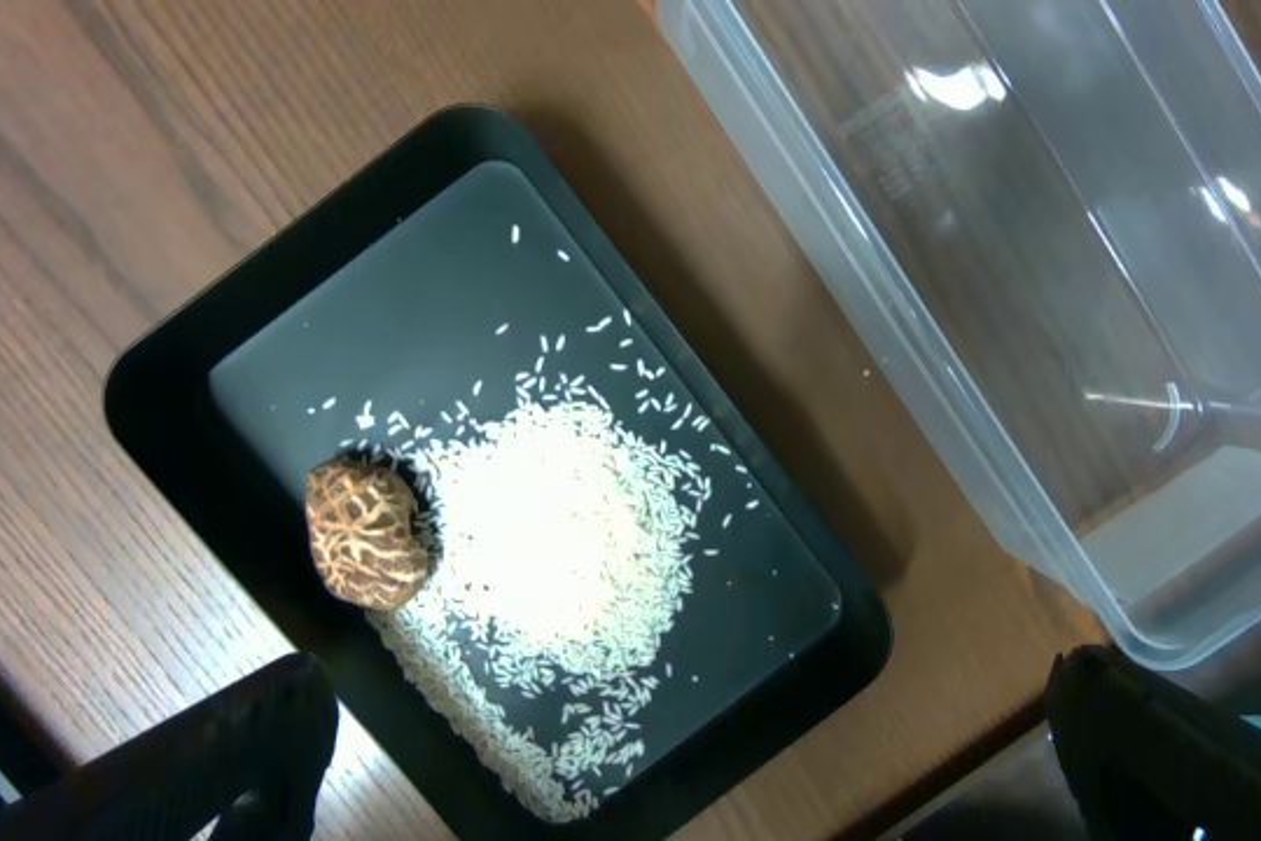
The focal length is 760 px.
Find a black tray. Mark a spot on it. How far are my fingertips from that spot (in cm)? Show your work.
Where the fingertips would meet: pixel (687, 690), depth ≈ 9.5 cm
Black tray: pixel (225, 381), depth ≈ 31.2 cm
Forward = object depth - fingertip depth = 31.2 - 9.5 = 21.7 cm
Right of the fingertips ≈ -19.4 cm
Down from the fingertips ≈ -5.0 cm
Total distance = √(forward² + right² + down²) = √(21.7² + (-19.4)² + (-5.0)²) = 29.5 cm
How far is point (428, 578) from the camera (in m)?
0.321
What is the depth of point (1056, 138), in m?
0.323
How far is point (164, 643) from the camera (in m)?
0.318
